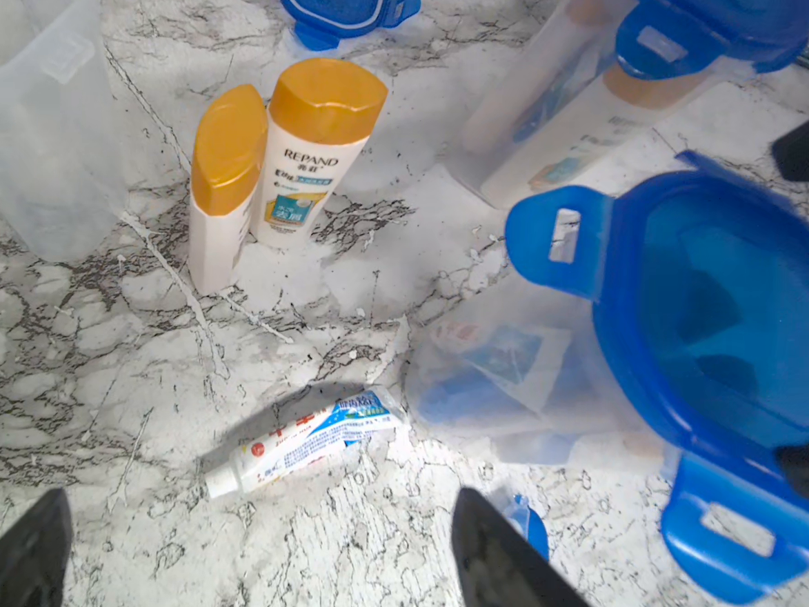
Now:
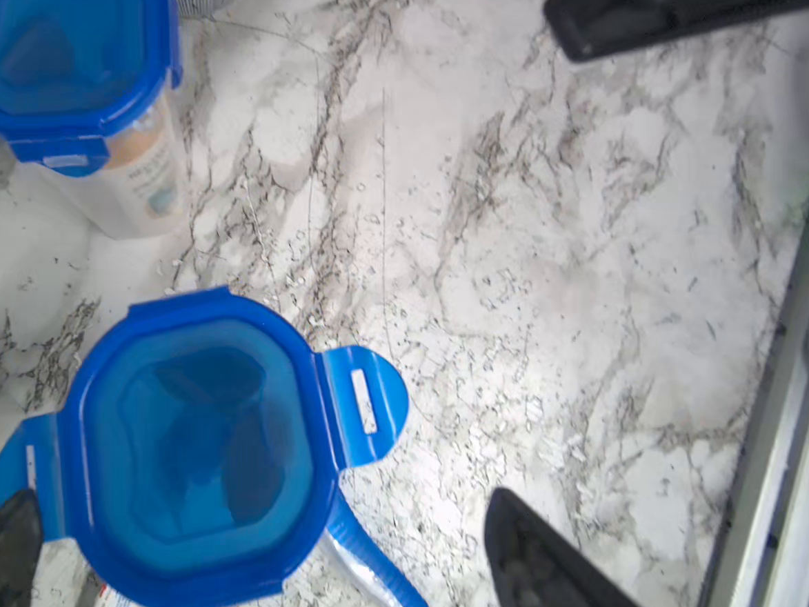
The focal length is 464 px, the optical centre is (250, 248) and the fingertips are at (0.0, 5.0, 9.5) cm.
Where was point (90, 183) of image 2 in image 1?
[582, 95]
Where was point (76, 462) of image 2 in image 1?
[623, 250]
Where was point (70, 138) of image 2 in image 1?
[701, 26]
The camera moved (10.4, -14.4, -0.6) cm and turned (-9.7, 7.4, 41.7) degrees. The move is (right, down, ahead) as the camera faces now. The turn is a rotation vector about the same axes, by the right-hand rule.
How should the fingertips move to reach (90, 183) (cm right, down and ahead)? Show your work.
In image 1: (582, 95)
Lens distortion: small
Corrected for the turn = (582, 95) rotated by (9.7, -7.4, -41.7) degrees = (318, -156)
Shift in y = -156 - 183 = -339 px
Pixels from centre = -156 - 248 = -404 px
Depth = (focal length * move down - pixels from centre * move ahead) / shift = (464 * (-14.4) - (-404) * (-0.6)) / (-339) = (-6681.6 - 242.4) / (-339) = -6924 / (-339) = 20.4 cm
Right of the camera ≈ -7.1 cm
Down from the camera ≈ -2.7 cm
Offset = (right, down, depth) - fingertips = (-7.1, -2.7, 20.4) - (0.0, 5.0, 9.5) = (-7.1, -7.7, 10.9) cm
Between the fingers? no
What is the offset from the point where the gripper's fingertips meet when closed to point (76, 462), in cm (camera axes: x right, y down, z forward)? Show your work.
In image 1: (623, 250)
Lens distortion: small
Corrected for the turn = (623, 250) rotated by (9.7, -7.4, -41.7) degrees = (441, -43)
Shift in y = -43 - 462 = -505 px
Pixels from centre = -43 - 248 = -291 px
Depth = (focal length * move down - pixels from centre * move ahead) / shift = (464 * (-14.4) - (-291) * (-0.6)) / (-505) = (-6681.6 - 174.6) / (-505) = -6856.2 / (-505) = 13.6 cm
Right of the camera ≈ -5.1 cm
Down from the camera ≈ 5.9 cm
Offset = (right, down, depth) - fingertips = (-5.1, 5.9, 13.6) - (0.0, 5.0, 9.5) = (-5.1, 0.9, 4.1) cm
Between the fingers? no
